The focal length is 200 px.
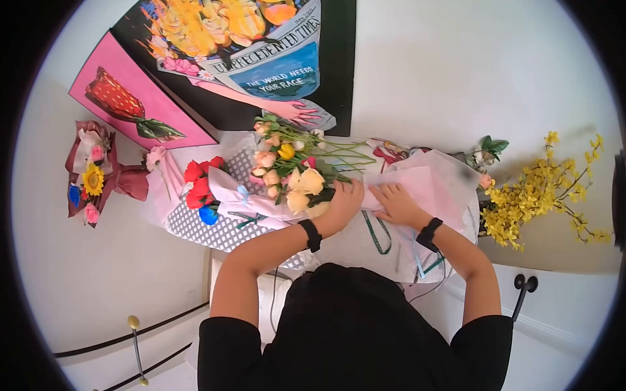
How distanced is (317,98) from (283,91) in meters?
0.077

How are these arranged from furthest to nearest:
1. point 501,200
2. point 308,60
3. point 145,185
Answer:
point 145,185 → point 501,200 → point 308,60

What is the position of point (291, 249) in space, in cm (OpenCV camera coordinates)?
(-4.1, 10.5, 38.0)

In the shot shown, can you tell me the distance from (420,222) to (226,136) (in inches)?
25.92

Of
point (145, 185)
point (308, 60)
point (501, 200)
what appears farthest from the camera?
point (145, 185)

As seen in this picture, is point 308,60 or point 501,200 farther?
point 501,200

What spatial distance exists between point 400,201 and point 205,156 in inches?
25.69

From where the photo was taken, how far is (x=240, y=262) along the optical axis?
12.27 inches

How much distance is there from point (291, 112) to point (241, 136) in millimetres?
234

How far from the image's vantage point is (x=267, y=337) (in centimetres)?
68.7

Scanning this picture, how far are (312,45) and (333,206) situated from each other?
0.325m

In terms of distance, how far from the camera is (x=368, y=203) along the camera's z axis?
0.520m

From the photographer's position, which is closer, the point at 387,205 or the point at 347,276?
the point at 387,205

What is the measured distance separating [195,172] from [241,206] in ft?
0.522

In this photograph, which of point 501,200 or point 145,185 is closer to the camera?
point 501,200

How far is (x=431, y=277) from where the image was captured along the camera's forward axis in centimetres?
46.2

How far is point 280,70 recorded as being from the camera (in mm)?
326

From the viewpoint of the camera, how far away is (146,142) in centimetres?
65.3

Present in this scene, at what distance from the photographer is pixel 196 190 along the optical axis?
18.67 inches

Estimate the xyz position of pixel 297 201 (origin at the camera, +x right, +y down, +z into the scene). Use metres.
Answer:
(-0.037, 0.013, 0.472)

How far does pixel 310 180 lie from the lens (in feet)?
1.487

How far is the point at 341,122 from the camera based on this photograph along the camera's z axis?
49.1cm

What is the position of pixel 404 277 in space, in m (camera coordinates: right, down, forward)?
(0.251, 0.225, 0.481)
